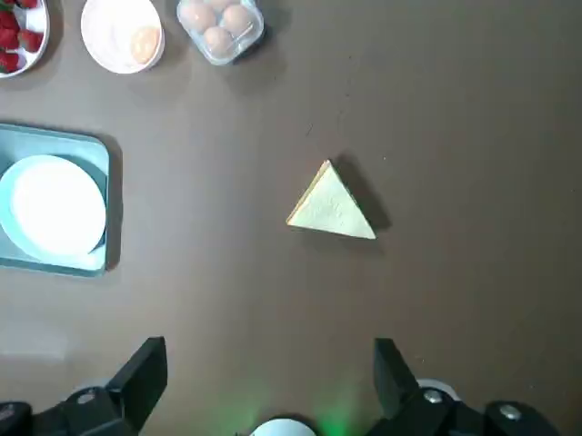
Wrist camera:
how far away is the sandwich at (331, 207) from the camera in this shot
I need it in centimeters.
It's 55.6 centimeters away.
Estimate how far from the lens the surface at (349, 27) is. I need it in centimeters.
54.2 centimeters from the camera.
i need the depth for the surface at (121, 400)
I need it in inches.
Close to 4.1 inches.
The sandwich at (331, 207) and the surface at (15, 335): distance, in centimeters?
About 65.0 centimeters apart.
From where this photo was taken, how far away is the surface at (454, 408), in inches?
Approximately 3.6 inches.
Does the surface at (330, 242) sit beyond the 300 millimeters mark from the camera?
Yes
